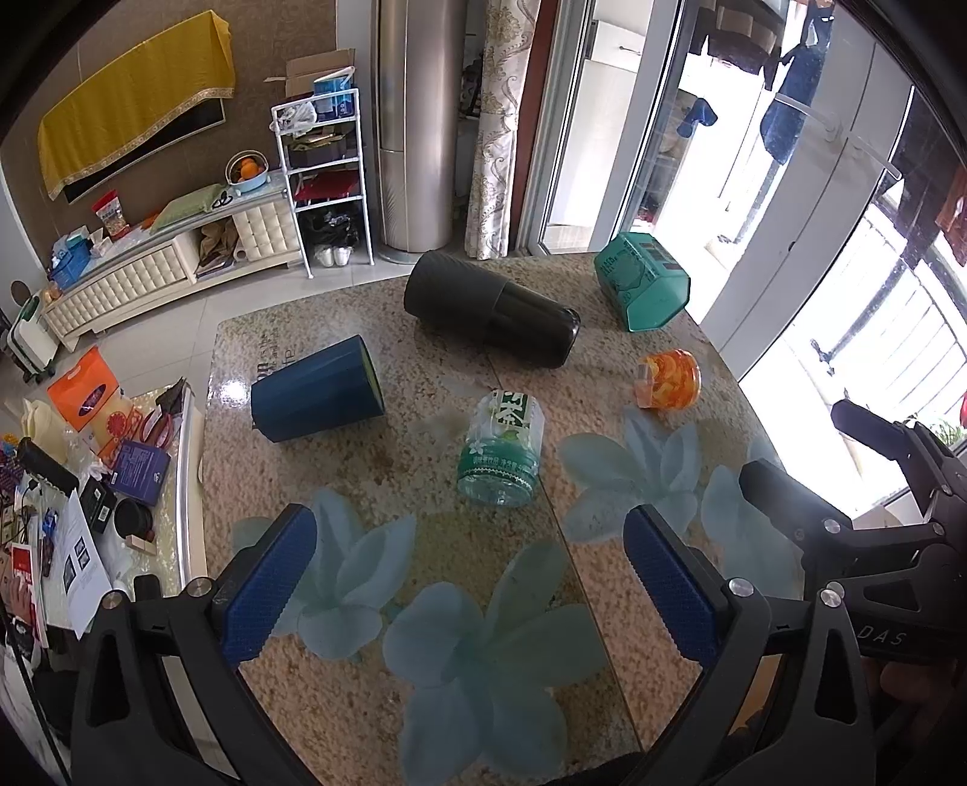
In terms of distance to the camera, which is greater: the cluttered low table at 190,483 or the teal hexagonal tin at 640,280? the cluttered low table
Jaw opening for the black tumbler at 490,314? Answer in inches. 3.0 inches
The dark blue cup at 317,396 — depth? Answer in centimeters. 29.5 centimeters
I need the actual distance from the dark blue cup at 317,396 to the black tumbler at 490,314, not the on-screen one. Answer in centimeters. 17.9 centimeters
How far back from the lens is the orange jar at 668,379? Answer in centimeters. 34.1 centimeters
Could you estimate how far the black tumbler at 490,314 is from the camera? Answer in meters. 0.355 meters
